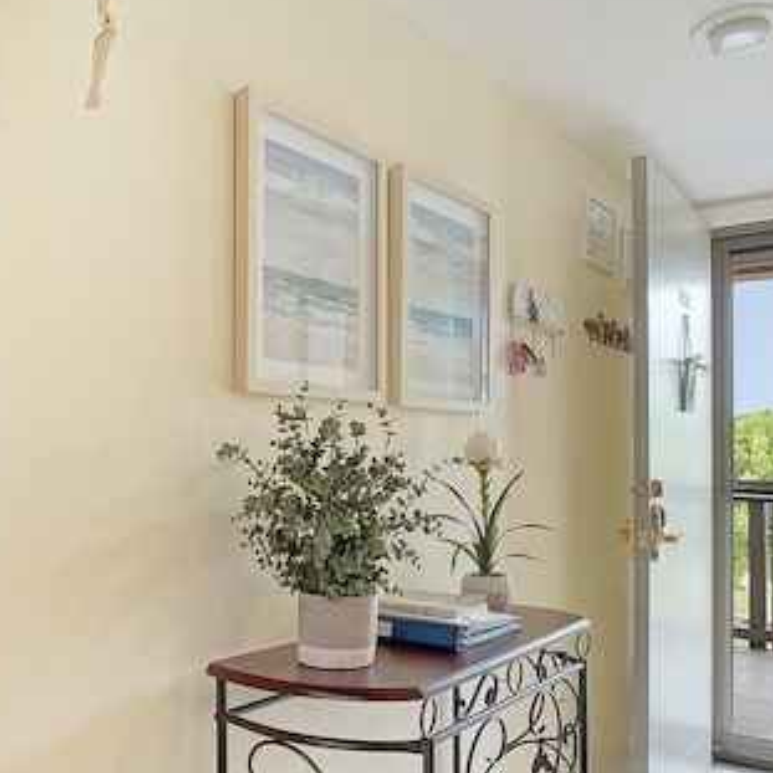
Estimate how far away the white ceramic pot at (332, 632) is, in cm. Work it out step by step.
Endpoints: (296, 632), (377, 631)
Actual size ≈ 13.0 cm
Apparent size = √((377 − 296)² + (632 − 631)²) = 81 px
Focal length ≈ 880 px
Depth = focal length × actual size / apparent size = 880 × 13.0 / 81 = 141.2 cm
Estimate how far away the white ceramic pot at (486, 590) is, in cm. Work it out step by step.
Endpoints: (460, 591), (512, 591)
Actual size ≈ 10.8 cm
Apparent size = 512 − 460 = 52 px
Depth = focal length × actual size / apparent size = 880 × 10.8 / 52 = 182.8 cm
